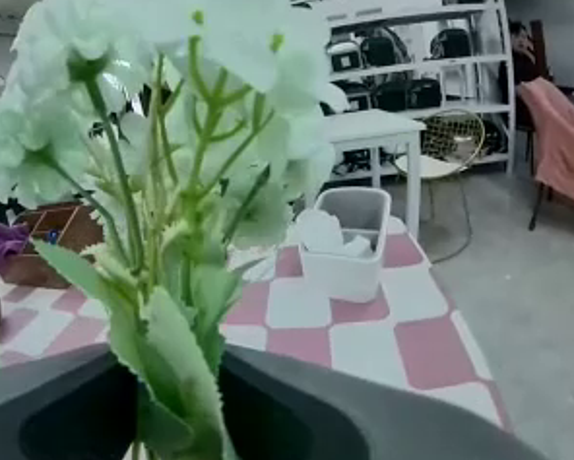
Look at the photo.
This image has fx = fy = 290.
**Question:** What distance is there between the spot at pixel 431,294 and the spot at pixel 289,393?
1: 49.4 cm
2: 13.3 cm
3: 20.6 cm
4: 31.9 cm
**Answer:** 4

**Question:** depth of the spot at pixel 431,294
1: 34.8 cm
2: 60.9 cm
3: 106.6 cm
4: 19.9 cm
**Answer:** 1

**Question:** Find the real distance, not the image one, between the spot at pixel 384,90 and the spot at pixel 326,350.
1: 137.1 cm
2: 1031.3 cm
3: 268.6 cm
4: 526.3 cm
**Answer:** 3

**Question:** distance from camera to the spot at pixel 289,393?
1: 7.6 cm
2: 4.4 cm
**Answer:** 1

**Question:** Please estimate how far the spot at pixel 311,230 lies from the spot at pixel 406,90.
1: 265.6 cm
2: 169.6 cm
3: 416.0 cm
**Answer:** 1

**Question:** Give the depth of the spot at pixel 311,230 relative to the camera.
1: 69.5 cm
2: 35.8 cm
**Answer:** 2

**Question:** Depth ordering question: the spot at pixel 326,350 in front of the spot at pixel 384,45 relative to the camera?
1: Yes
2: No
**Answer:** 1

